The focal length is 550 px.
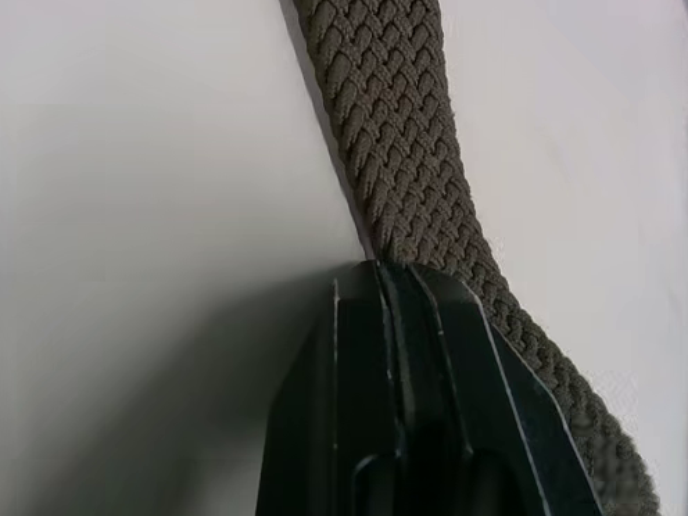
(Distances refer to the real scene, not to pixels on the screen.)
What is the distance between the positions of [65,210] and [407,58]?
0.213 ft

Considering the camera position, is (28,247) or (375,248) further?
(375,248)

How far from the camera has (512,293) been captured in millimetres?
112

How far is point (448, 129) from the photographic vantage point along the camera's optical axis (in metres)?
0.11

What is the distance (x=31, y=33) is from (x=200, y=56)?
0.02m

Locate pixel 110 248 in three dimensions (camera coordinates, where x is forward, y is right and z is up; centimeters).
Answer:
(7.3, -3.0, 0.1)

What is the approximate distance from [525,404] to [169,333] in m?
0.05

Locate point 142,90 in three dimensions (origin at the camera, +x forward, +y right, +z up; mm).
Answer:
(80, -29, 24)

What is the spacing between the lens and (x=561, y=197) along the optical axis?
0.458 ft

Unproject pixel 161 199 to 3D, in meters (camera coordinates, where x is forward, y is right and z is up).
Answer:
(0.078, -0.026, 0.008)

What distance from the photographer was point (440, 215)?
0.338 ft

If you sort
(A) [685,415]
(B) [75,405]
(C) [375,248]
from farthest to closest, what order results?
(A) [685,415] → (C) [375,248] → (B) [75,405]

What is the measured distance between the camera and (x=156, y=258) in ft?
0.25

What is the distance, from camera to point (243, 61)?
0.09 meters

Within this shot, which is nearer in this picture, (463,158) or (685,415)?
(463,158)

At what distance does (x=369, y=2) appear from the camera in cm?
10.0

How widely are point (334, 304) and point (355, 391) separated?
20 millimetres

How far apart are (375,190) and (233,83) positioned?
30 mm

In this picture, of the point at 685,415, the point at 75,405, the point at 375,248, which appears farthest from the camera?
the point at 685,415

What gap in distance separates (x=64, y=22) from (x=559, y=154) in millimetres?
118

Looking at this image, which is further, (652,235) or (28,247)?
(652,235)

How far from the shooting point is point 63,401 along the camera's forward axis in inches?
2.61

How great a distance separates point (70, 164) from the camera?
0.236ft
